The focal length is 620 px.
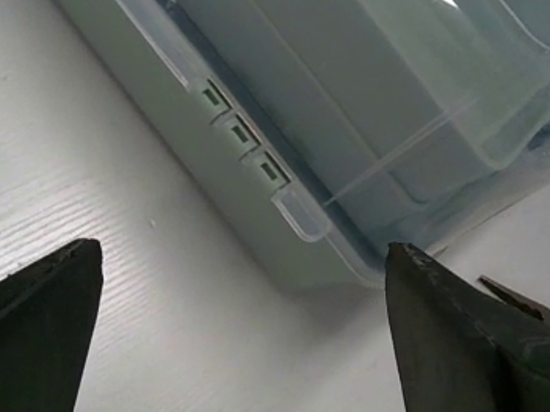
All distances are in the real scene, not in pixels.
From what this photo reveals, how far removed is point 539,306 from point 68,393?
375 mm

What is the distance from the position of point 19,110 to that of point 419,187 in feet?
0.755

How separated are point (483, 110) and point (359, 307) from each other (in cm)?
20.5

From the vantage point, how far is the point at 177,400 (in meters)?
0.324

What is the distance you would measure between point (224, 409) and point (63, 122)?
0.598ft

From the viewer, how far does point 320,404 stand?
352mm

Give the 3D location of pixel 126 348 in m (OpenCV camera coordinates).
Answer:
(-0.078, 0.074, 0.322)

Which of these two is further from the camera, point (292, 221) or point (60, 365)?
point (292, 221)

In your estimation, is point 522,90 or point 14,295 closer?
point 14,295

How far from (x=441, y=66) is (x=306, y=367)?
212 millimetres

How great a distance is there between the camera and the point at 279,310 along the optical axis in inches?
14.20

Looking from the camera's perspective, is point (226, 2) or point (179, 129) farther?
point (179, 129)

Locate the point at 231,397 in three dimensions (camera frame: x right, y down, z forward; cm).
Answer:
(-2.4, 10.3, 33.5)

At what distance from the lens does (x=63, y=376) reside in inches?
4.95

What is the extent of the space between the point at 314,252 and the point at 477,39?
0.123m

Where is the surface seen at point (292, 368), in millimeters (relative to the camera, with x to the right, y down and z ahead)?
(10, 92, 353)

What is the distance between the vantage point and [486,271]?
42.7cm

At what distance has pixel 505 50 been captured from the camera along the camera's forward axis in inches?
7.93

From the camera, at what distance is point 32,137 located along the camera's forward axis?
336mm

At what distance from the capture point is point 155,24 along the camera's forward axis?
10.52 inches

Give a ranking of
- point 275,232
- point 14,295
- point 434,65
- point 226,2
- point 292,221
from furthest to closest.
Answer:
1. point 275,232
2. point 292,221
3. point 226,2
4. point 434,65
5. point 14,295

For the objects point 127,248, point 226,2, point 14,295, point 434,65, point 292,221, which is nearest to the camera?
point 14,295

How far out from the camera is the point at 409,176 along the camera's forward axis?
0.735ft
